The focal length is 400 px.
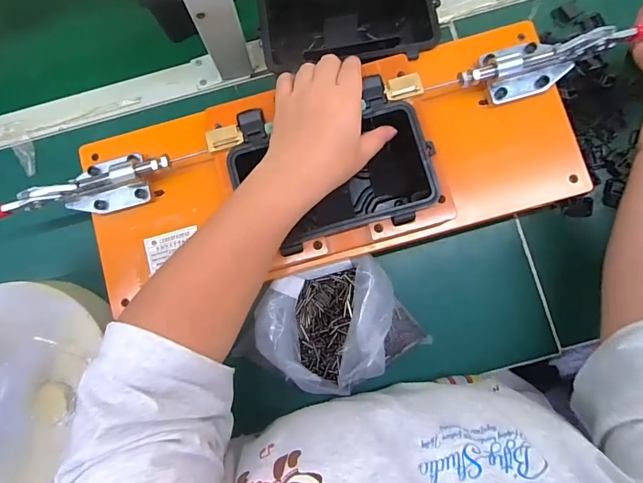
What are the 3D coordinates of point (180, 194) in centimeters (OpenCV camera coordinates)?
(-14.0, -4.6, 38.6)

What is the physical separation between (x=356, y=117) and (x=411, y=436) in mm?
250

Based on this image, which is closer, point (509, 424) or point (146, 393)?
point (146, 393)

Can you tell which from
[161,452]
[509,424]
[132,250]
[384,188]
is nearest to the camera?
[161,452]

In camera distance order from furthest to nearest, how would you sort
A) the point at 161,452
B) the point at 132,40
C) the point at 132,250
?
the point at 132,40
the point at 132,250
the point at 161,452

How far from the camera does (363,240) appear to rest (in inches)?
14.24

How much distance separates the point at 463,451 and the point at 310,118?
0.866 feet

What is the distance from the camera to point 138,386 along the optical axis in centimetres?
27.0

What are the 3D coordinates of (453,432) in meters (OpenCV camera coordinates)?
(0.098, 0.141, 0.301)

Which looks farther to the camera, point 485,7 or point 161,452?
point 485,7

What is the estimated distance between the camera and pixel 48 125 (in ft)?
1.523

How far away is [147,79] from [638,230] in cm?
53.6

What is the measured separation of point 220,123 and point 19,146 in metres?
0.286

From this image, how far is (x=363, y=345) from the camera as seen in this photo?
39.4cm

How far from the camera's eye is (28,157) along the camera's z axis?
1.516ft

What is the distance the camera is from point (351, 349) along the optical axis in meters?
0.400

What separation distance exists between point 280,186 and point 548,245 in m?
0.328

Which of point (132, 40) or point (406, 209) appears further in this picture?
point (132, 40)

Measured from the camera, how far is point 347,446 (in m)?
0.302

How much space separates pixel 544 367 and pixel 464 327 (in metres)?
0.155

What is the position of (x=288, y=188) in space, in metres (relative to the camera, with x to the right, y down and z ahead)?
(-0.025, -0.041, 0.299)

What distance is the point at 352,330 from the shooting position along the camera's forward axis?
0.400 meters

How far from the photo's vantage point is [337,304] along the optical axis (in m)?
0.422
